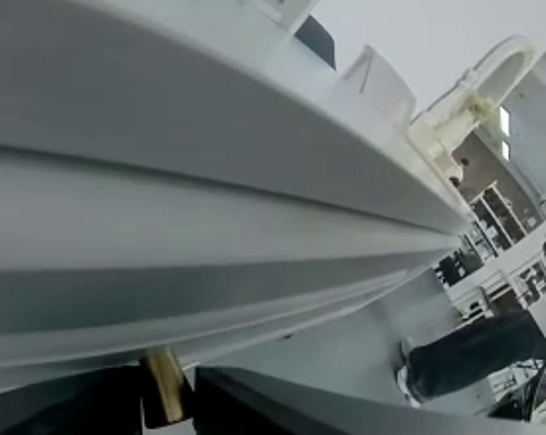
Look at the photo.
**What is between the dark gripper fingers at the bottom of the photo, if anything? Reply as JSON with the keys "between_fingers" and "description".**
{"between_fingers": true, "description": "a small gold-coloured piece, possibly a handle or knob"}

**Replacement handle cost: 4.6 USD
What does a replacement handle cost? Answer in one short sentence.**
A replacement handle costs 4.6 USD.

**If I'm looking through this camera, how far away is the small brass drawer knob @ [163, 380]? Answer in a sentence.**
The image puts the small brass drawer knob @ [163, 380] at a depth of 0.090 m.

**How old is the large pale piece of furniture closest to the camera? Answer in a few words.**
Can't tell from the photo.

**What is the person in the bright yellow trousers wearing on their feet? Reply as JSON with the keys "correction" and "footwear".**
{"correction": "the trousers are dark, not bright yellow", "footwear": "light-coloured shoes"}

